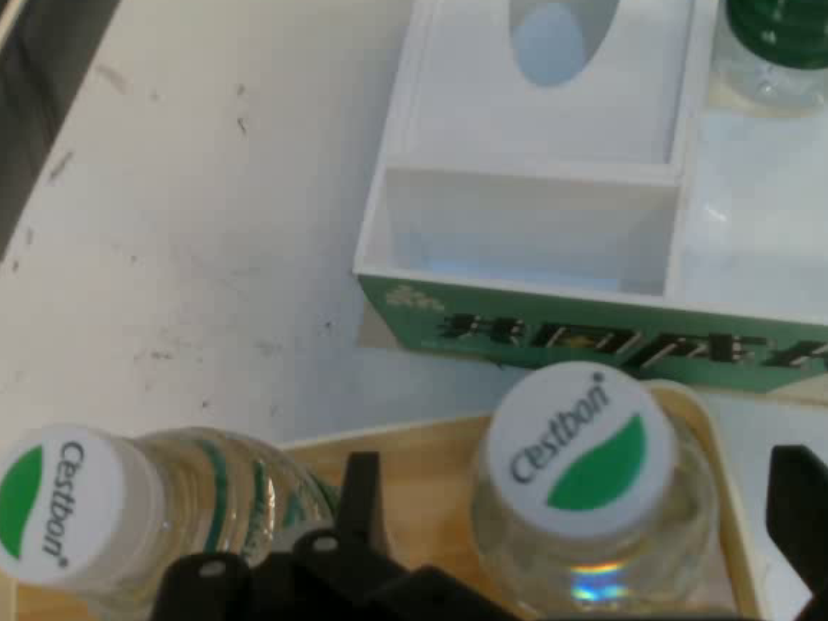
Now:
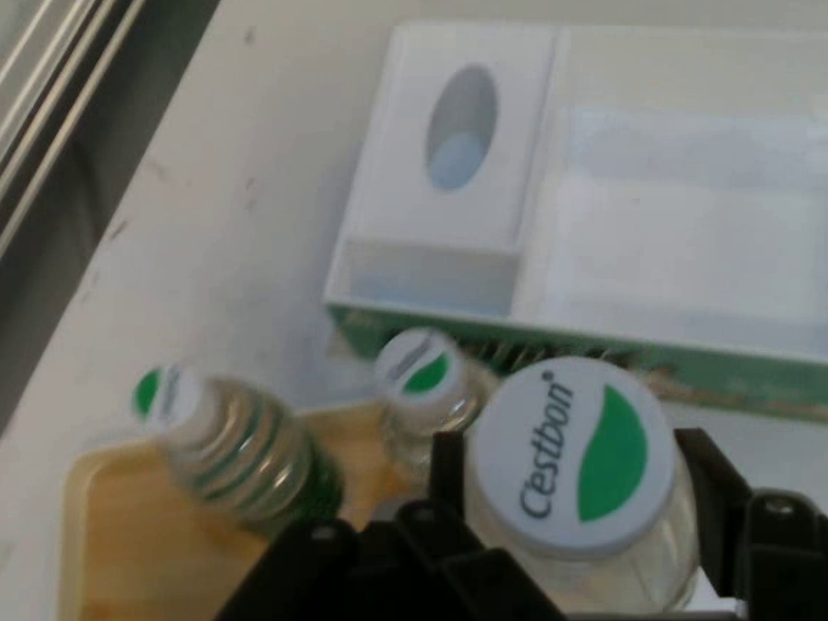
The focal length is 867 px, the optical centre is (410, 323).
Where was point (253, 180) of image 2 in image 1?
[244, 90]
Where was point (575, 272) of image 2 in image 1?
[735, 212]
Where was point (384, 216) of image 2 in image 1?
[447, 132]
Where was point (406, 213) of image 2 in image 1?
[482, 126]
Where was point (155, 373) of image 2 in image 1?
[38, 453]
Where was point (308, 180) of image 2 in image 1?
[322, 87]
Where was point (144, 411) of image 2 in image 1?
[10, 538]
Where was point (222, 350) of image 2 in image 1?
[206, 337]
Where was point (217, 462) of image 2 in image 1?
hidden
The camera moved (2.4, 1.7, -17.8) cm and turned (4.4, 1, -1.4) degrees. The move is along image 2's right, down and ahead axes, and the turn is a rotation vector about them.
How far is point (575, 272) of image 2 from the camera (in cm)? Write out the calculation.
Same point in image 1: (735, 212)
Lens distortion: small
Without the rotation = (735, 212) rotated by (-4.4, -1, 1.4) degrees = (718, 287)
Disparity in x = 718 - 575 = 143 px
Pixels from centre = 718 - 410 = 308 px
Depth = (focal length * move right - pixels from centre * move ahead) / disparity = (867 * 2.4 - 308 * (-17.8)) / 143 = (2080.8 - (-5482.4)) / 143 = 7563.2 / 143 = 52.9 cm
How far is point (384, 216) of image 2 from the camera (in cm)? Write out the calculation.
Same point in image 1: (447, 132)
Lens distortion: small
Without the rotation = (447, 132) rotated by (-4.4, -1, 1.4) degrees = (435, 202)
Disparity in x = 435 - 384 = 51 px
Pixels from centre = 435 - 410 = 25 px
Depth = (focal length * move right - pixels from centre * move ahead) / disparity = (867 * 2.4 - 25 * (-17.8)) / 51 = (2080.8 - (-445)) / 51 = 2525.8 / 51 = 49.5 cm
